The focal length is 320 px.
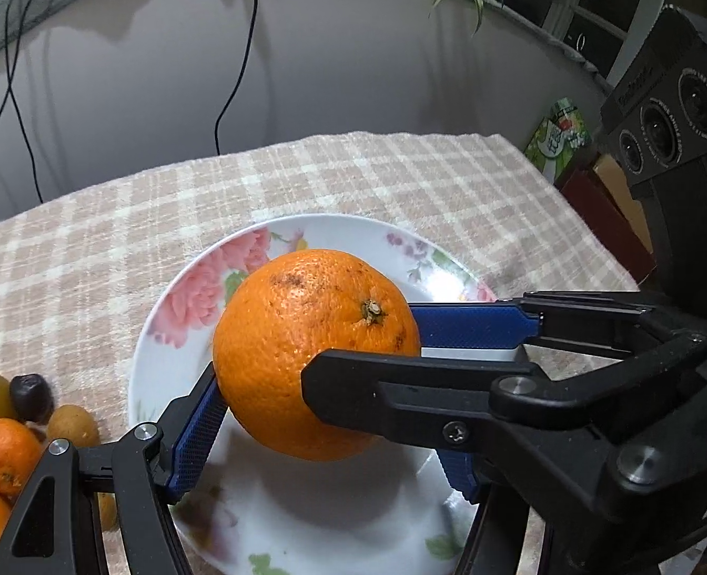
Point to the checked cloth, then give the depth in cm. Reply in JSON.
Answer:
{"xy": [66, 274], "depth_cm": 14.0}

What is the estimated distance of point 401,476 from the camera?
0.125 metres

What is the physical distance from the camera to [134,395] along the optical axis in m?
0.094

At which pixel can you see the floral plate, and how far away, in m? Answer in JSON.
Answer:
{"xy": [330, 553], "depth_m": 0.089}

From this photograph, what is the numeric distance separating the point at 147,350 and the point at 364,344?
8.6cm

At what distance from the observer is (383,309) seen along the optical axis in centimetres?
9.6

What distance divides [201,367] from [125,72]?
335 mm

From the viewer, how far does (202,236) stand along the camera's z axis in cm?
18.1

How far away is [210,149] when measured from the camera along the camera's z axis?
367 millimetres

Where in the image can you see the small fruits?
[9, 426]

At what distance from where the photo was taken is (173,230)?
17.9 cm

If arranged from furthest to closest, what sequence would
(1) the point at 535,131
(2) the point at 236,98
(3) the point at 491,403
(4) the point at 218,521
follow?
(1) the point at 535,131 → (2) the point at 236,98 → (4) the point at 218,521 → (3) the point at 491,403

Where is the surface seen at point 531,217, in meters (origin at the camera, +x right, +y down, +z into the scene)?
(0.181, -0.069, 0.287)

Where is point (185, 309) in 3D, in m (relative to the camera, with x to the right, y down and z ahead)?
(-0.072, 0.010, 0.126)

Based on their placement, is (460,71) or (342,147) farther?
(460,71)

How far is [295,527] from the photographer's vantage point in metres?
0.096

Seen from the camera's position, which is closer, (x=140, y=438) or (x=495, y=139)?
(x=140, y=438)

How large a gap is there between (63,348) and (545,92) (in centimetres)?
86.5

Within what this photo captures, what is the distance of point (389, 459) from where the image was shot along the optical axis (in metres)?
0.129

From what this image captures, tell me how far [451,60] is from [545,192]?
0.265 metres
